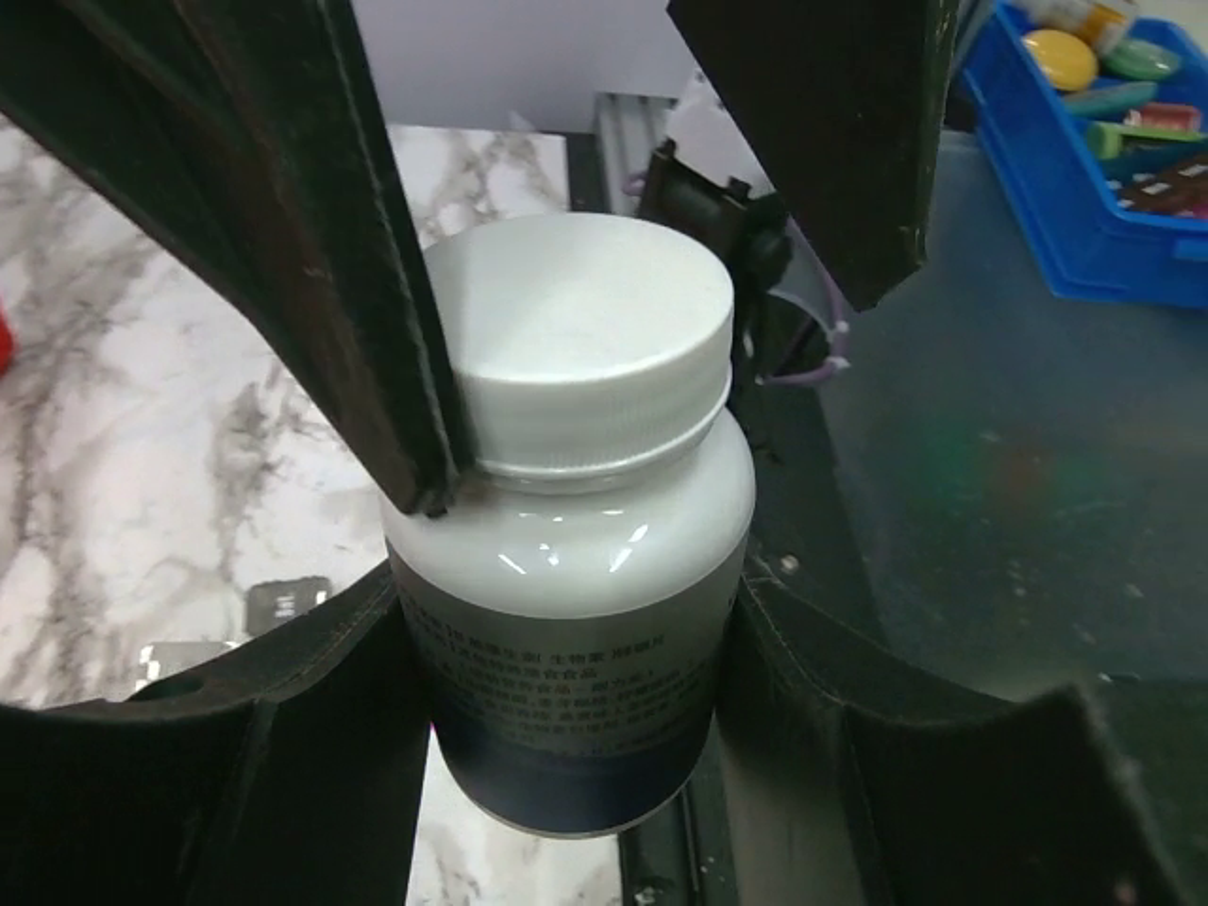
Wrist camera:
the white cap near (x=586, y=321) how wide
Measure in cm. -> ~2.9 centimetres
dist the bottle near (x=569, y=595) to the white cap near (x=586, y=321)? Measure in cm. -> ~2.9 centimetres
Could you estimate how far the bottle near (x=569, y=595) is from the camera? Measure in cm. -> ~8.1 centimetres
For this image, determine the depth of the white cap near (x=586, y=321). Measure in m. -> ~0.075 metres
